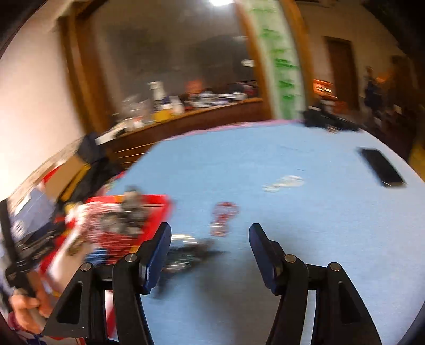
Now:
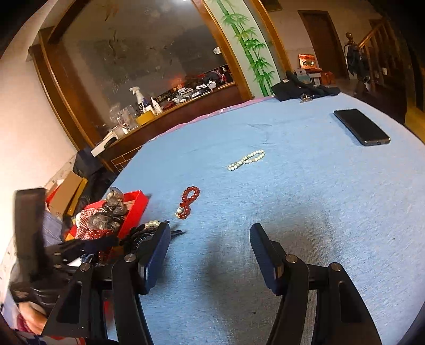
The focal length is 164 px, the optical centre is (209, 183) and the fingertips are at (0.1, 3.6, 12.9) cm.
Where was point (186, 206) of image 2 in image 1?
[222, 223]
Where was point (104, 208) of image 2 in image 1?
[120, 209]
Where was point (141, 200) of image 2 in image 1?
[166, 206]
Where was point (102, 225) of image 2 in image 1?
[117, 228]
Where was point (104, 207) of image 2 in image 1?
[120, 207]
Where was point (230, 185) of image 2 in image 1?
[267, 208]
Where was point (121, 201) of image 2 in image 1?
[141, 203]
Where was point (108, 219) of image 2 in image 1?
[125, 222]
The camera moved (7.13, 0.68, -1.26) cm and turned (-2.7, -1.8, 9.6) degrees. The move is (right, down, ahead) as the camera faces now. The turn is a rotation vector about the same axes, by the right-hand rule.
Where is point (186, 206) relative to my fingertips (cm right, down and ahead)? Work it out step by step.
Same point in image 1: (222, 223)
Lens distortion: small
Without the rotation = (222, 223) rotated by (2.7, 1.8, -9.6) degrees = (233, 212)
Parallax in x = 233 - 186 = 47 px
Pixels from centre = 233 - 209 = 24 px
Depth = (focal length · move right - pixels from centre · move ahead) / parallax = (164 · 7.13 - 24 · (-1.26)) / 47 = (1169.32 - (-30.24)) / 47 = 1199.56 / 47 = 25.5 cm
Right of the camera = (x - centre x) · depth / focal length = (186 - 209) · 25.5 / 164 = -3.6 cm
Down from the camera = (y - centre y) · depth / focal length = (206 - 183) · 25.5 / 164 = 3.6 cm
From the fingertips = (right, down, depth) - fingertips = (-3.6, 3.6, 25.5) - (0.1, 3.6, 12.9) = (-3.7, 0.0, 12.6) cm
Would closing now pinch that exact spot? no
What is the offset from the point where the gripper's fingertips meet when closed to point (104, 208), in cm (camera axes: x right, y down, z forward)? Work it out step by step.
Same point in image 1: (120, 209)
Lens distortion: too large to triangulate
Depth ≈ 28.3 cm
Right of the camera ≈ -21.5 cm
Down from the camera ≈ 5.3 cm
From the fingertips = (right, down, depth) - fingertips = (-21.5, 5.3, 28.3) - (0.1, 3.6, 12.9) = (-21.6, 1.7, 15.4) cm
Would closing now pinch that exact spot? no
